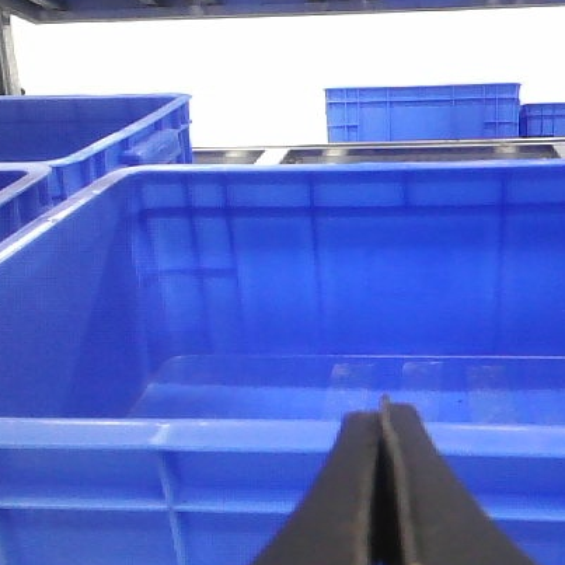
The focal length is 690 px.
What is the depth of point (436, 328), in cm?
54.4
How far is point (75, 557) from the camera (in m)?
0.241
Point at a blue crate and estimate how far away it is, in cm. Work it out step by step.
Position in the image: (466, 111)
Edge pixels: (327, 115), (517, 110)
Apparent span = √((517 − 327)² + (115 − 110)²) = 190 px
True span ≈ 42.2 cm
Depth = focal length × true span ÷ apparent span = 690 × 42.2 ÷ 190 = 153.3 cm
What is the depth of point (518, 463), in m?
0.212
